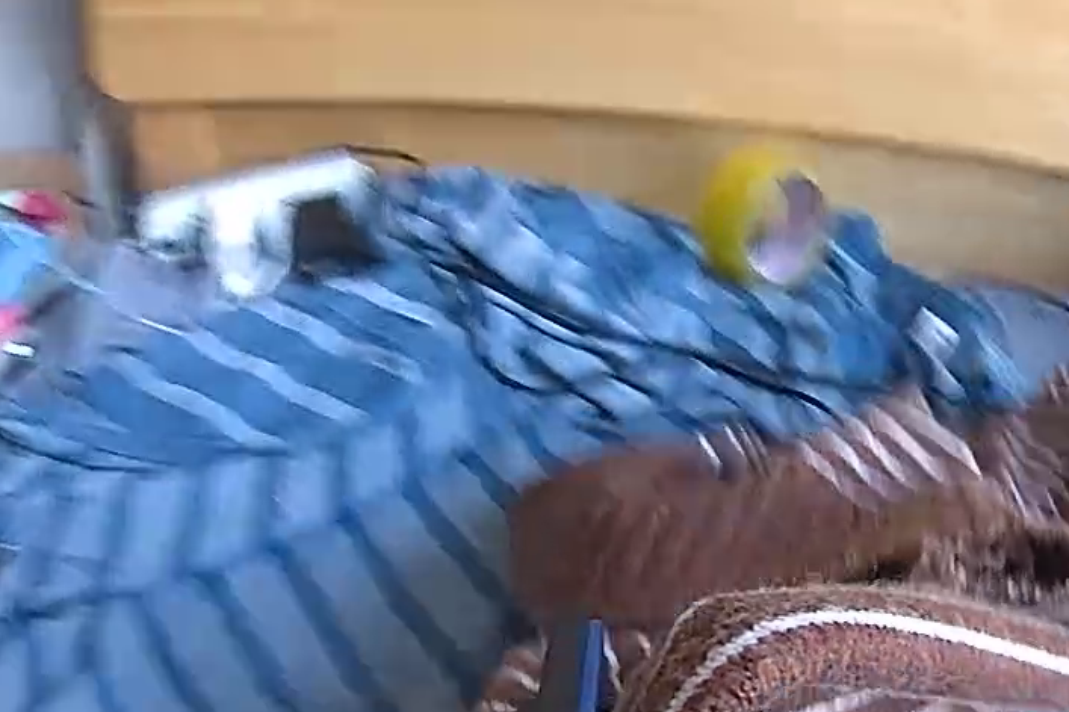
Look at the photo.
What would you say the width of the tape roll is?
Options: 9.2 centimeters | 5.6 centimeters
9.2 centimeters
